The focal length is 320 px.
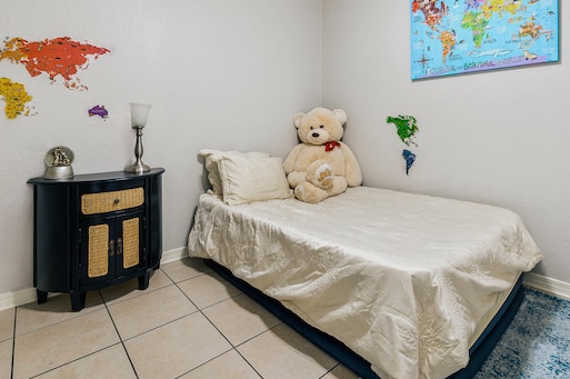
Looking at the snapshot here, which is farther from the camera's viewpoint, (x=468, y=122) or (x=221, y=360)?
(x=468, y=122)

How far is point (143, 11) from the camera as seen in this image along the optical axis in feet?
7.18

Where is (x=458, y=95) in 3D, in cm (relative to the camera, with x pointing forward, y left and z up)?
(222, -126, 69)

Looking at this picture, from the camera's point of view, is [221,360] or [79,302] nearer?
[221,360]

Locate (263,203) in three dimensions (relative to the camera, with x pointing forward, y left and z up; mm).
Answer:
(2304, 148, -104)

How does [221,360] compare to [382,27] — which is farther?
[382,27]

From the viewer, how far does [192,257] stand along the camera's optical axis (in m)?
2.55

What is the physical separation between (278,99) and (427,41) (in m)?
1.33

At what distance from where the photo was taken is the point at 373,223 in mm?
1785

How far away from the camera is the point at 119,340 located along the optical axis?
5.40ft

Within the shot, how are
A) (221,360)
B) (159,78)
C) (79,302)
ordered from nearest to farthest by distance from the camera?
1. (221,360)
2. (79,302)
3. (159,78)

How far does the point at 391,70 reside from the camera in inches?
102

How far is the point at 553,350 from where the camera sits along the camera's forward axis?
1451 mm

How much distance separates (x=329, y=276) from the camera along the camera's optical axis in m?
1.42

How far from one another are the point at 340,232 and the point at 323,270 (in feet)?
0.81

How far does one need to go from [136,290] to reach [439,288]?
189cm

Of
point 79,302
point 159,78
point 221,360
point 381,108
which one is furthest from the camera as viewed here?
point 381,108

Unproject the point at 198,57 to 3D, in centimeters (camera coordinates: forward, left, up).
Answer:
(245, 66, 102)

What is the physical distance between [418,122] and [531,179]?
2.86 ft

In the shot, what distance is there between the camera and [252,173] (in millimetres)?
2380

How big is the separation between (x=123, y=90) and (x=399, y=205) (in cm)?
204

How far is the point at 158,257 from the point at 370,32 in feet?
8.18

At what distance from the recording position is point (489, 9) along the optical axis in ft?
6.52
